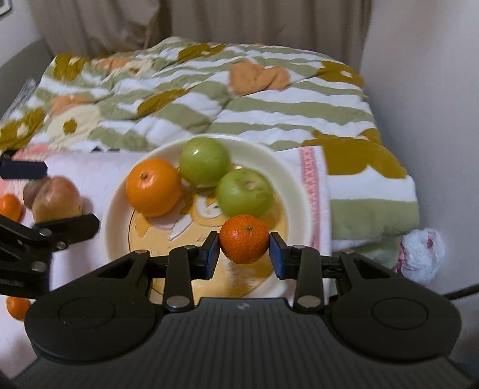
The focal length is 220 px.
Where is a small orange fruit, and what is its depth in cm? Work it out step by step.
Position in the image: (243, 235)
Edges: (244, 214), (244, 264)
Size in the image = 264 - 214 = 50 px
True size: about 3.1 cm
Distance = focal length * true size / size in the image = 220 * 3.1 / 50 = 13.6 cm
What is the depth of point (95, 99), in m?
0.758
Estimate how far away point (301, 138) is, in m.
0.480
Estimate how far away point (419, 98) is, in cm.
51.5
